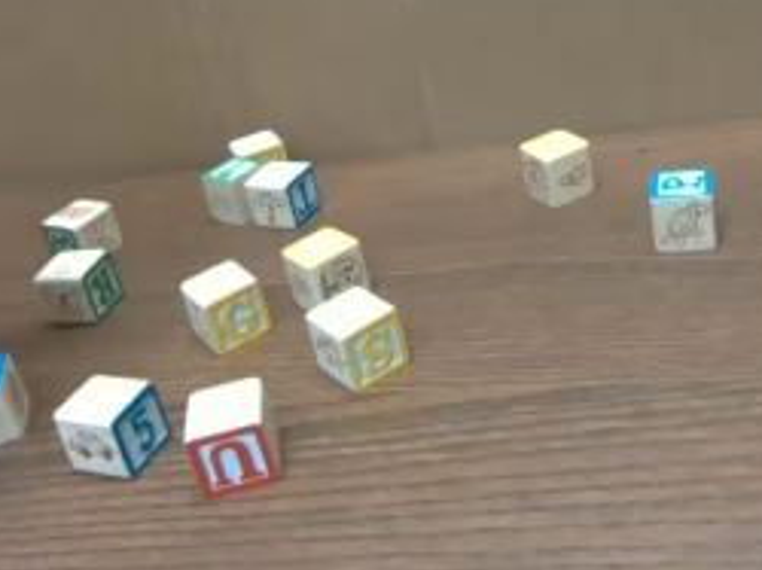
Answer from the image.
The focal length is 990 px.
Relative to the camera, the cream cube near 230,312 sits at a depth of forty-eight centimetres.
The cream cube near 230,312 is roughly four centimetres across.
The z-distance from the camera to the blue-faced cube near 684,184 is forty-eight centimetres.
